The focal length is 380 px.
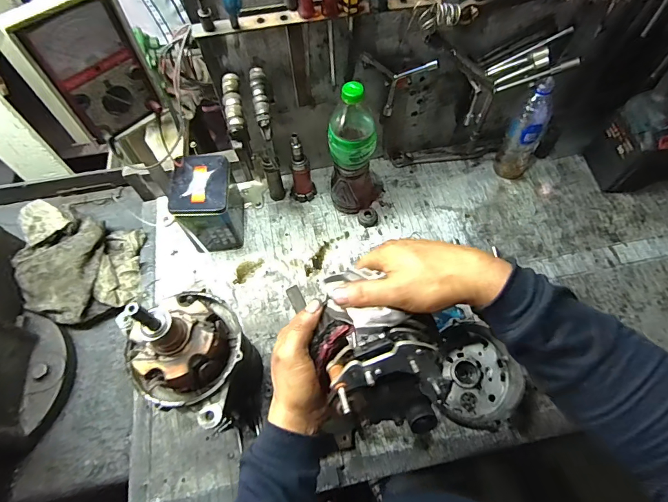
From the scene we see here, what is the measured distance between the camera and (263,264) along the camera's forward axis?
0.713m

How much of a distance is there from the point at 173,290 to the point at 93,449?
0.889 ft

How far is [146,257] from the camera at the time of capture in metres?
0.730

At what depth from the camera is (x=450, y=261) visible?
32.4cm

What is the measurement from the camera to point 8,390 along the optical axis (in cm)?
57.5

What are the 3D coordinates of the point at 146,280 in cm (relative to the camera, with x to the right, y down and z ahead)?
(-35.3, 5.5, 71.0)

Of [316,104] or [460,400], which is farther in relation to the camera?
[316,104]

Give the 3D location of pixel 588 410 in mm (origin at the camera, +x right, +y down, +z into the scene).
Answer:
(219, 137, 324)

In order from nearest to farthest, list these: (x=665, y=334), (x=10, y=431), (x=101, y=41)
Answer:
(x=101, y=41)
(x=10, y=431)
(x=665, y=334)

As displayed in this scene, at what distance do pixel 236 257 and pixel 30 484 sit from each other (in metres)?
0.462

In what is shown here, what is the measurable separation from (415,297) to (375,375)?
2.98 inches

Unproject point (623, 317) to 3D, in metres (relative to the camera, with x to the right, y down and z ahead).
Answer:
(0.499, 0.115, 0.650)

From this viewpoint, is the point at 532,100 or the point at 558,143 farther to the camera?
the point at 558,143

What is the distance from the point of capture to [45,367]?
0.617 meters

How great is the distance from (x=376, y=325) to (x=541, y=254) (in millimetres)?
522

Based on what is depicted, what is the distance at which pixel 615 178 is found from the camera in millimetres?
747

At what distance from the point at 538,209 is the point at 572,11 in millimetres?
337

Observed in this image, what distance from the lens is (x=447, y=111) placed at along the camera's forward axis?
29.05 inches

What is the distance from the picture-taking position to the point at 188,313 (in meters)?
0.442

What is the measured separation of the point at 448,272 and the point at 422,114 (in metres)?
0.508

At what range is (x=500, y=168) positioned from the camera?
789 millimetres

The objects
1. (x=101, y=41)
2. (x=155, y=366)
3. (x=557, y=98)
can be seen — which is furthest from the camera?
(x=557, y=98)

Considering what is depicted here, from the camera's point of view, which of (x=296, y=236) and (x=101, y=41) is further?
(x=296, y=236)
